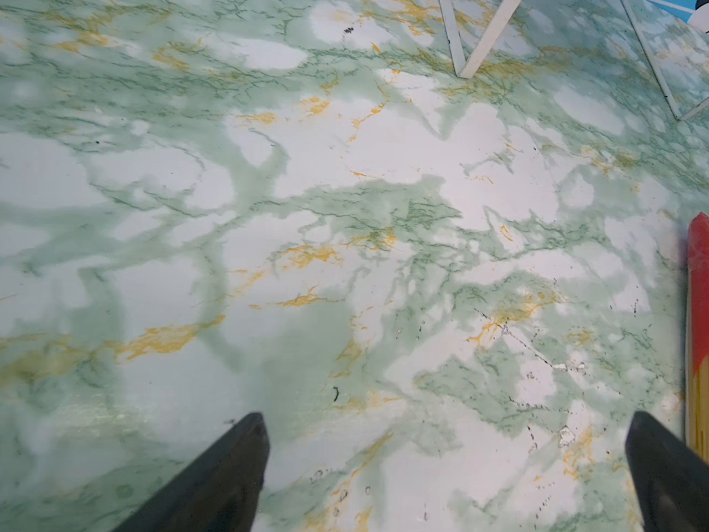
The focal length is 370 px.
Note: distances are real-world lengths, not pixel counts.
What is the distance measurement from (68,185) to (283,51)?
13.1 centimetres

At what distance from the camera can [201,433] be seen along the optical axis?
0.583 feet

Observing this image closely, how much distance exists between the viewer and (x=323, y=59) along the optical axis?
246mm

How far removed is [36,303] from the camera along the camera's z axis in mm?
182

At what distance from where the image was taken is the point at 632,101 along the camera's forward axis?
314 millimetres

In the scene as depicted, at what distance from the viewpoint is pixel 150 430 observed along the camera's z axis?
176 mm

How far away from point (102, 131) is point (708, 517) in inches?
10.05

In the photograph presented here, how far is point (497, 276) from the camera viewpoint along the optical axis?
224 millimetres

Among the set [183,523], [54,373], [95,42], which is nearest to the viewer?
[183,523]

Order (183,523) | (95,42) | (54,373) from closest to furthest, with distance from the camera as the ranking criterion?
(183,523)
(54,373)
(95,42)

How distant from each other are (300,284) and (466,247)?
10.1cm

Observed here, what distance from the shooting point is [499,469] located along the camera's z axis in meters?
0.191

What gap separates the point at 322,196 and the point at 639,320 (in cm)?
23.9

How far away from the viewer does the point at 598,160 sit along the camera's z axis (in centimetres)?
27.5

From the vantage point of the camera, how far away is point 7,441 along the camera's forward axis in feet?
0.556

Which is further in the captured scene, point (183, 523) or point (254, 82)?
point (254, 82)

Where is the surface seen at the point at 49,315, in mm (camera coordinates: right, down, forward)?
(-114, 16, 181)

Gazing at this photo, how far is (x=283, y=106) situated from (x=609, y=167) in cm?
27.0

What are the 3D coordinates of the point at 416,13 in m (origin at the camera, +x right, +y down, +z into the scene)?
(0.050, -0.195, 0.280)

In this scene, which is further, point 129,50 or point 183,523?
point 129,50

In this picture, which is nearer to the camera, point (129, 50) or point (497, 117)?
point (129, 50)

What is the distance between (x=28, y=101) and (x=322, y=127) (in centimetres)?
13.0

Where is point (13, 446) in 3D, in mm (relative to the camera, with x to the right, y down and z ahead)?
(-112, 56, 169)
